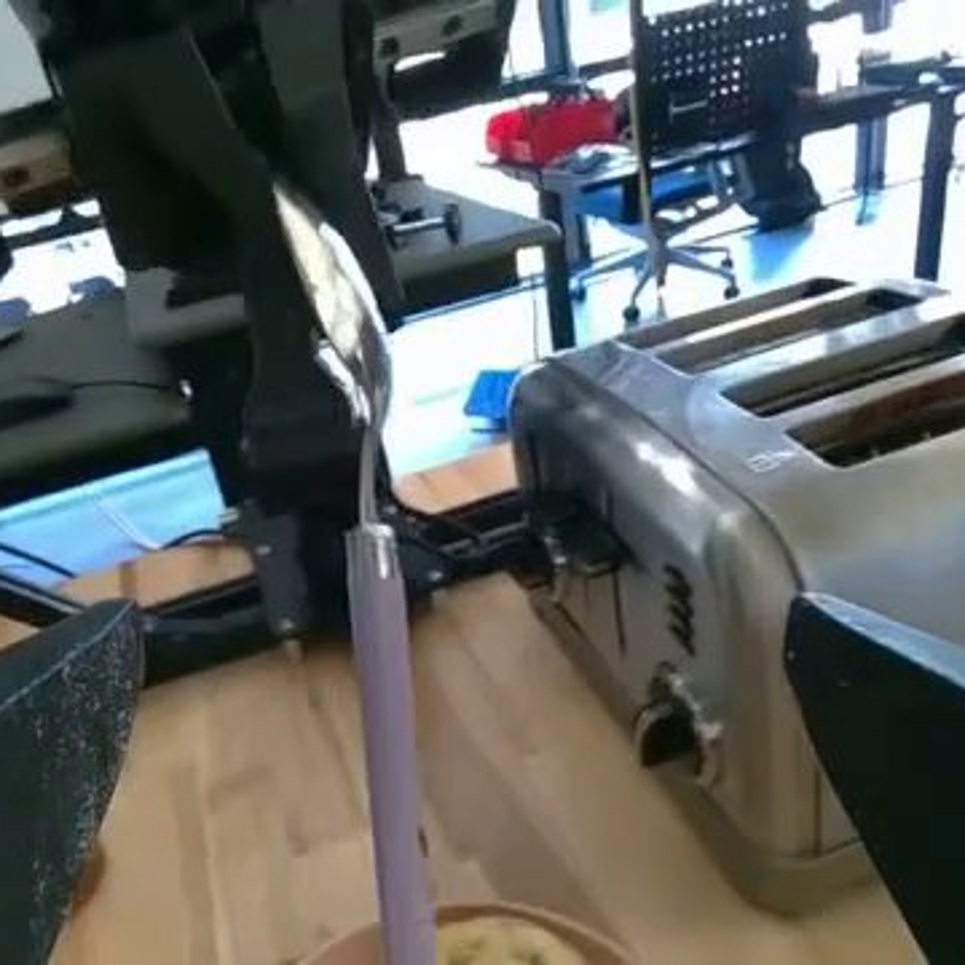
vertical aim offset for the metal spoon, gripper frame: 2 cm up
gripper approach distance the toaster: 21 cm
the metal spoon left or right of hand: Left
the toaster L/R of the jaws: Right
